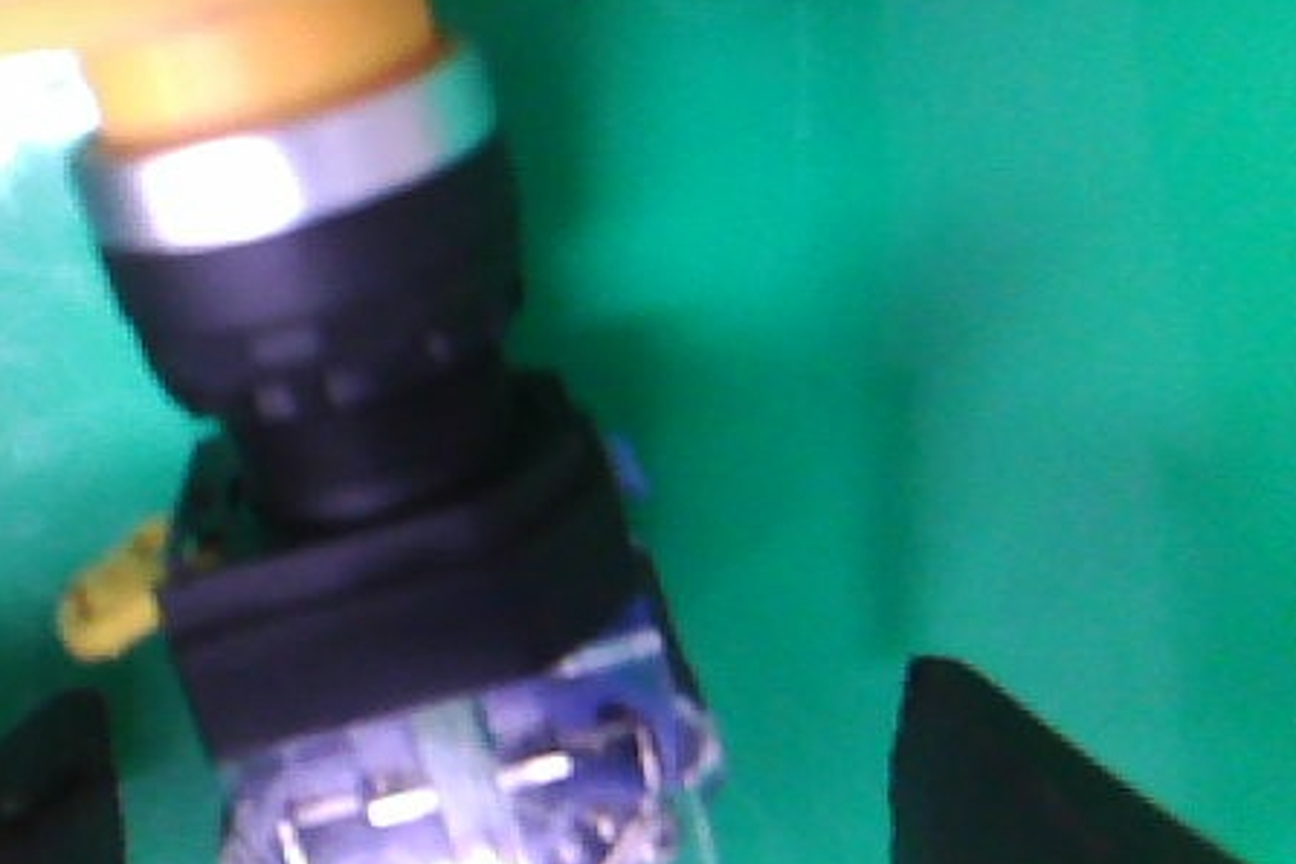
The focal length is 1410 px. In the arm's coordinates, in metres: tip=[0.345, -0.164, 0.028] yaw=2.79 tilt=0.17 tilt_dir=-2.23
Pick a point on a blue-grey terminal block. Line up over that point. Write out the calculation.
Blue-grey terminal block: pixel (479, 853)
Spot straight below the gripper: (524, 787)
Offset right in the picture ≈ -0.003 m
Offset up in the picture ≈ 0.000 m
Picture right, in the arm's axes = (cos(yaw), sin(yaw)) = (cos(2.79), sin(2.79)) = (-0.939, 0.344)
Picture up, in the arm's axes = (-sin(yaw), cos(yaw)) = (-0.344, -0.939)
Move = offset right × picture right + offset up × picture up = -0.003 × (-0.939, 0.344) + 0.000 × (-0.344, -0.939) = (0.003, -0.001) m
Target = tip + move = (0.345, -0.164) + (0.003, -0.001) = (0.348, -0.165) m
Length of the move = √(0.003² + (-0.001)²) = 0.003 m
Lined up to begin with (within 0.02 m)? 0.003 < 0.02, so yes
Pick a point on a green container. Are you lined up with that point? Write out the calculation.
Green container: pixel (1088, 201)
Spot straight below the gripper: (524, 787)
Offset right in the picture ≈ 0.054 m
Offset up in the picture ≈ 0.045 m
Picture right, in the arm's axes = (cos(yaw), sin(yaw)) = (cos(2.79), sin(2.79)) = (-0.939, 0.344)
Picture up, in the arm's axes = (-sin(yaw), cos(yaw)) = (-0.344, -0.939)
Move = offset right × picture right + offset up × picture up = 0.054 × (-0.939, 0.344) + 0.045 × (-0.344, -0.939) = (-0.066, -0.024) m
Target = tip + move = (0.345, -0.164) + (-0.066, -0.024) = (0.279, -0.188) m
Length of the move = √((-0.066)² + (-0.024)²) = 0.070 m
Lined up (within 0.02 m)? 0.070 ≥ 0.02, so no
